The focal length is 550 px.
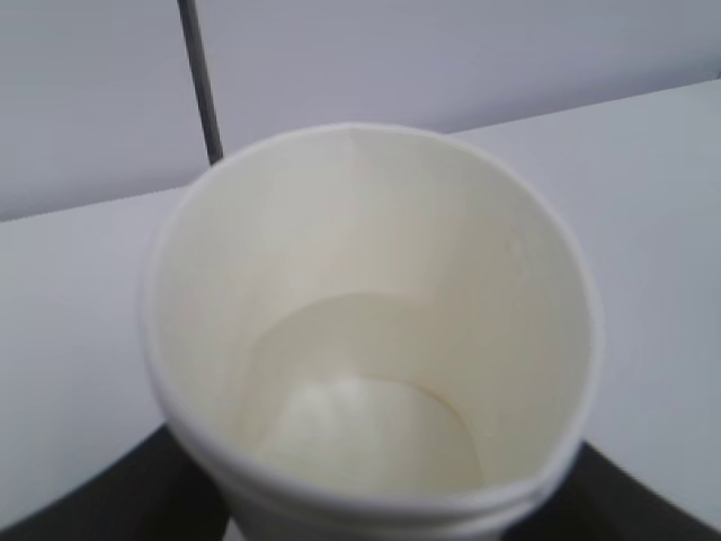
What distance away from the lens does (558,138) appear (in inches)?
13.34

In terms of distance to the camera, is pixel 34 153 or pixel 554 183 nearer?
pixel 34 153

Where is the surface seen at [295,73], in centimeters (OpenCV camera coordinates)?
(-3.4, -9.4, 29.4)

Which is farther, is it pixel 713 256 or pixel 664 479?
pixel 713 256

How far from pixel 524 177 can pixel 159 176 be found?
7.74 inches

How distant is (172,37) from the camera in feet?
0.85

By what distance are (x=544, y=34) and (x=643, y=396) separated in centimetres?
24.2

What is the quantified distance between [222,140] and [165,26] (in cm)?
6.3

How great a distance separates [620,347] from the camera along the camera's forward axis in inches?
8.17

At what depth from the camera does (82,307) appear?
0.23 metres

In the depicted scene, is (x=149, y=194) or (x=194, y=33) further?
(x=149, y=194)

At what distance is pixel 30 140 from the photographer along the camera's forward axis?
266mm

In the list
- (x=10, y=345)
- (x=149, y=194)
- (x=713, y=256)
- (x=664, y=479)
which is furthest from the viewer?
(x=149, y=194)

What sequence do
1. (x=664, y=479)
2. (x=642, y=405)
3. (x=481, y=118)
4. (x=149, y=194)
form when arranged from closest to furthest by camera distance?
(x=664, y=479)
(x=642, y=405)
(x=149, y=194)
(x=481, y=118)

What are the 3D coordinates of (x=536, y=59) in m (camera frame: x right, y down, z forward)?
(0.112, -0.123, 0.355)

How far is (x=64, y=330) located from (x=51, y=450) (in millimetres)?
54

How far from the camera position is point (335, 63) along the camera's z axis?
30.0 cm

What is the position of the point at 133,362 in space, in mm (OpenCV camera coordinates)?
(-82, 40, 202)

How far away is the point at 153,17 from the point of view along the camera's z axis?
25.2 cm

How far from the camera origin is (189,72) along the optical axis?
0.27m

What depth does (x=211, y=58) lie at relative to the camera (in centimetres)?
27.1
